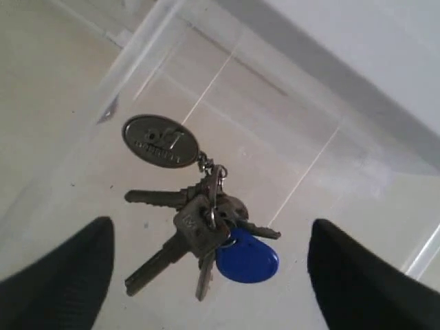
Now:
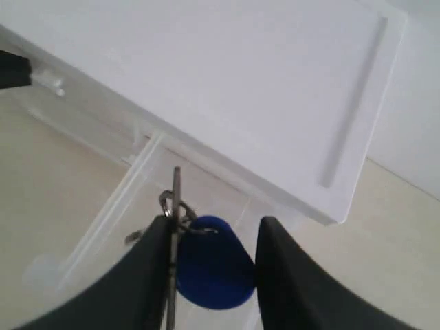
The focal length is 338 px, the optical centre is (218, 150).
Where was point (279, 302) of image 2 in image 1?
on the gripper
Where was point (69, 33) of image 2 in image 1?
out of view
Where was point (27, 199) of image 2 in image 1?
out of view
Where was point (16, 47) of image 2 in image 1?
out of view
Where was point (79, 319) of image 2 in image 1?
on the gripper
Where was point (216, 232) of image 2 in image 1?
moved
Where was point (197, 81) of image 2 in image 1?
out of view
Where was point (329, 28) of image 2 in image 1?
out of view
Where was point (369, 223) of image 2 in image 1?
out of view
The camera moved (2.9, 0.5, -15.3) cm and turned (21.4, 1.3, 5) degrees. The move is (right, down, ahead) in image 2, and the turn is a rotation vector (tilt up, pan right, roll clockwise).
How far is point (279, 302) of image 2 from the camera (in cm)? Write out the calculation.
In image 1: it moves with the camera, so can't triangulate
Depth ≈ 9.0 cm
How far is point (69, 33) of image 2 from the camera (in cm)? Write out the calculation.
In image 1: out of view, so can't triangulate
Depth ≈ 25.8 cm
